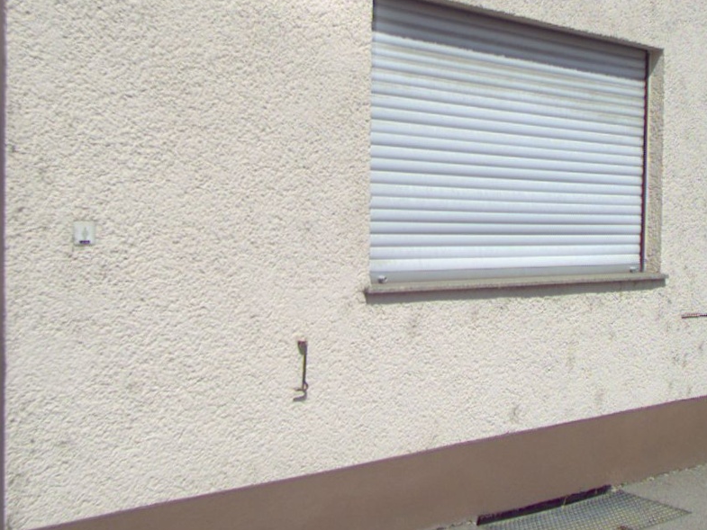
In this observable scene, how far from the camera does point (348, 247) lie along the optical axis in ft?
12.4

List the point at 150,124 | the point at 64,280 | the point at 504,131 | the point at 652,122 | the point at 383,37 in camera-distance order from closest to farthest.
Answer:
the point at 64,280 < the point at 150,124 < the point at 383,37 < the point at 504,131 < the point at 652,122

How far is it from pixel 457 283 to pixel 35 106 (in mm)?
2024

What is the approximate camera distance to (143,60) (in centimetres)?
319

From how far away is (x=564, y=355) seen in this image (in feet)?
15.5

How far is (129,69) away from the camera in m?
3.15

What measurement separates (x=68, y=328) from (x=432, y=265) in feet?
5.94

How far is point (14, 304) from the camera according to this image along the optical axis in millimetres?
2934

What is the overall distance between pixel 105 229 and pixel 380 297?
1.29 metres

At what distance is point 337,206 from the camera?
375 cm

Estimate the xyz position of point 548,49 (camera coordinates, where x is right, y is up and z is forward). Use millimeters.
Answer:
(1022, 1084, 4682)

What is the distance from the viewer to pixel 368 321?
12.6 ft

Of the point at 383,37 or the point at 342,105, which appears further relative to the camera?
the point at 383,37

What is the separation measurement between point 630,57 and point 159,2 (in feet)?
9.83

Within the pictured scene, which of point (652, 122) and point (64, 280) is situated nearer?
point (64, 280)

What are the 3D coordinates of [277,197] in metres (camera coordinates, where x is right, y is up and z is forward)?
(-0.30, 0.26, 3.56)

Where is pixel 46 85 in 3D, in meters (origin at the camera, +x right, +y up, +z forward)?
(-1.03, 0.58, 2.97)

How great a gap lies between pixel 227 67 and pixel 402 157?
3.32 feet

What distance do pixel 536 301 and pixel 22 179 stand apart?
2.63 m

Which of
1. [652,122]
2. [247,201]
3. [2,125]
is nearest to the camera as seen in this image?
[2,125]

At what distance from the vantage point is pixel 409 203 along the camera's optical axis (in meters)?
4.14

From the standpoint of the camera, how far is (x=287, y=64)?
11.8 ft

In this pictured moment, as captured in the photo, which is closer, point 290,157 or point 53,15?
point 53,15
